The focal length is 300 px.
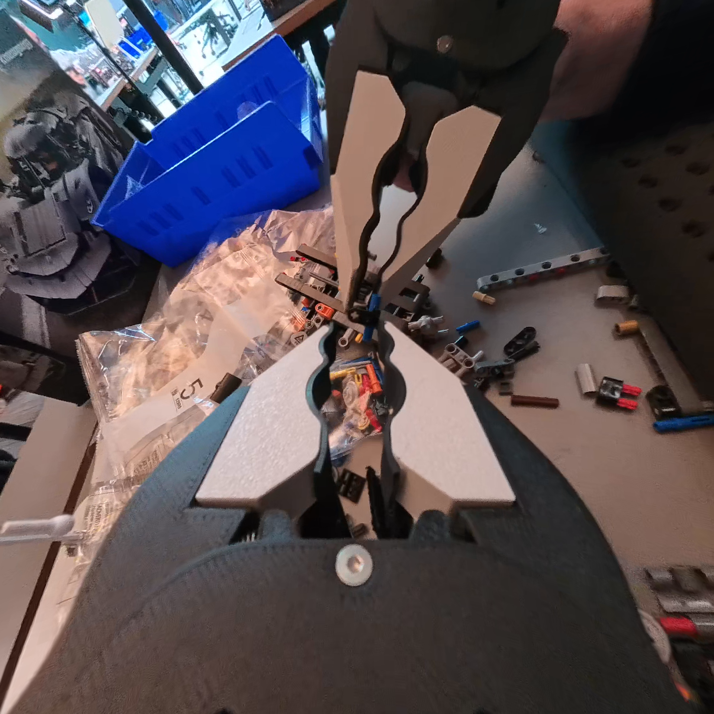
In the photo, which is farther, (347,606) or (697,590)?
(697,590)

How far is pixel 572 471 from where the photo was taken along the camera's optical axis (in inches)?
6.09

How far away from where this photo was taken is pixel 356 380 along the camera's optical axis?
0.208m

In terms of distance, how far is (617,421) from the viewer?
15.6 centimetres

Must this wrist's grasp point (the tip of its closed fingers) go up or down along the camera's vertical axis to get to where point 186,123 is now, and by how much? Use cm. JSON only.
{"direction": "up", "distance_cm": 34.3}

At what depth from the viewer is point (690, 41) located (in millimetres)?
159

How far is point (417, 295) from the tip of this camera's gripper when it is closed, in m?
0.096

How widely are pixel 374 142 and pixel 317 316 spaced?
0.132 m

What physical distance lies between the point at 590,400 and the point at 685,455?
0.041 metres

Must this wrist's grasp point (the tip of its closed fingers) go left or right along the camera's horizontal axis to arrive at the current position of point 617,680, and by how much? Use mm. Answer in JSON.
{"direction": "right", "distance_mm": 33}

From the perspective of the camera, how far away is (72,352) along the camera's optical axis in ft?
1.144

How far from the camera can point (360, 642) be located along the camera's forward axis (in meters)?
0.041

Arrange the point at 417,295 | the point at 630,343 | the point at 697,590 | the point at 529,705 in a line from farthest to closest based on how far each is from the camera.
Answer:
1. the point at 417,295
2. the point at 630,343
3. the point at 697,590
4. the point at 529,705

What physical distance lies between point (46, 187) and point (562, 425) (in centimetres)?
57.7

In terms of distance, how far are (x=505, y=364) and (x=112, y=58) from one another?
10.414 ft

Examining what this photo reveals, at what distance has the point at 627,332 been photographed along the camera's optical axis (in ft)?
0.552

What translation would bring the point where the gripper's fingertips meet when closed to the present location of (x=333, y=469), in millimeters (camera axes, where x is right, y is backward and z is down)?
(-17, -55, 93)

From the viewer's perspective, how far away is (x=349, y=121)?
13.1 centimetres

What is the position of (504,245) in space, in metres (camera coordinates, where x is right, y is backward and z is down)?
(0.114, -0.231, -0.086)

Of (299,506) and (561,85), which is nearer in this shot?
(299,506)

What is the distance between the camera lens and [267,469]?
0.069 metres

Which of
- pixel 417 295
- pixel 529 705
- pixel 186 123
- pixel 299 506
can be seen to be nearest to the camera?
pixel 529 705

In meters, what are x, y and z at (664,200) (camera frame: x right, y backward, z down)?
(0.177, -0.172, -0.090)

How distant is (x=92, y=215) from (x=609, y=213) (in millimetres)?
564

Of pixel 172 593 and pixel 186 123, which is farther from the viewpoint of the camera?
pixel 186 123

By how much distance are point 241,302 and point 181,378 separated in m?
0.086

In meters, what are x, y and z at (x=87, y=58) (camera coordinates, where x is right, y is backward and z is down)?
(-1.887, -2.095, -2.090)
